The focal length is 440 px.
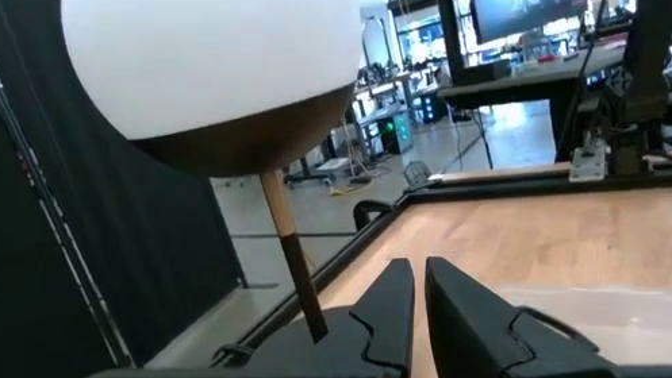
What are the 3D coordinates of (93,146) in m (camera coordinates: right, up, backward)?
(-1.088, 0.192, -2.071)

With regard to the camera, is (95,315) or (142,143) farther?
(95,315)

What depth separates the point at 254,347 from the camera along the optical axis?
480mm

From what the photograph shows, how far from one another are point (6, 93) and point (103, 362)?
116.1cm

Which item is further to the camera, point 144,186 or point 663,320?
point 144,186

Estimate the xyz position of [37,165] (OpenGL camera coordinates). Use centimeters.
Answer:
(-118.8, 9.4, -184.5)

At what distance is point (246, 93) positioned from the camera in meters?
0.264

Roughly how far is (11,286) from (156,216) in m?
0.724

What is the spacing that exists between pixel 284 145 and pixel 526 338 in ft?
0.840

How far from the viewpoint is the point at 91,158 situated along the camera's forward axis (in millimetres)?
2050

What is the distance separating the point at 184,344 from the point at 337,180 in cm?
265.7

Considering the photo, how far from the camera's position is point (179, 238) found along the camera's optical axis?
8.055 ft

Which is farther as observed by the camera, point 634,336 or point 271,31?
point 634,336

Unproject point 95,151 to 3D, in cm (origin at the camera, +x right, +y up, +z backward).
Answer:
(-108.4, 16.8, -207.4)

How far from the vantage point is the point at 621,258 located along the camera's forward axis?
0.461 m

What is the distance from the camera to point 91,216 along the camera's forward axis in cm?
201.7

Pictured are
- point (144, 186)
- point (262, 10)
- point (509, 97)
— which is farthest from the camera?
point (144, 186)

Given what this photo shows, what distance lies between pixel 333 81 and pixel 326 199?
3958 millimetres

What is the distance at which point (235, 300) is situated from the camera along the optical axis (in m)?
2.655

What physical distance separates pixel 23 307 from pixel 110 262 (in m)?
0.388

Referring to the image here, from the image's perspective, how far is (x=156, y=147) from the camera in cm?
28.9

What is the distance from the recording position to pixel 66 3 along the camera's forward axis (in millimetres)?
274

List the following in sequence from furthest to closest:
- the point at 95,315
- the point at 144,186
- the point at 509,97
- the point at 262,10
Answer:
the point at 144,186 → the point at 95,315 → the point at 509,97 → the point at 262,10
